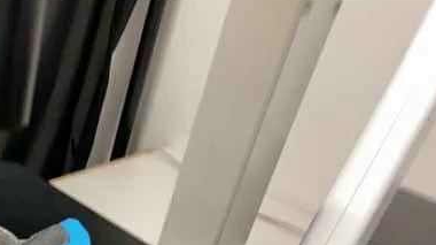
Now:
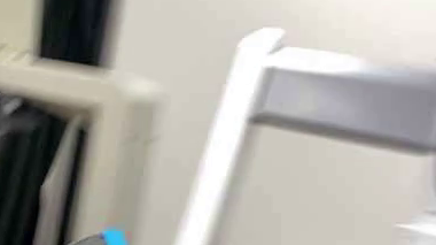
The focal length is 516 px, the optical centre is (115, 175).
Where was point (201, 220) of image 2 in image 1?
[380, 162]
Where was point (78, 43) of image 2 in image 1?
out of view
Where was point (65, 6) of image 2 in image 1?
out of view
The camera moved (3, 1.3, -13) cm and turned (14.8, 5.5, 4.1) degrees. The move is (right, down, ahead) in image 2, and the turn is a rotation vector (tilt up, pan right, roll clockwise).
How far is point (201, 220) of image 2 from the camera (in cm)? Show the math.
Same point in image 1: (380, 162)
Lens distortion: small
Without the rotation = (380, 162) rotated by (-14.8, -5.5, -4.1) degrees = (328, 278)
Disparity in x = 328 - 201 = 127 px
Pixels from centre = 328 - 115 = 213 px
Depth = (focal length * move right - pixels from centre * move ahead) / disparity = (516 * 3 - 213 * (-13)) / 127 = (1548 - (-2769)) / 127 = 4317 / 127 = 34.0 cm
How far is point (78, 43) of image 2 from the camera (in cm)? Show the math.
Same point in image 1: out of view, so can't triangulate
Depth by eye ~ 116.8 cm
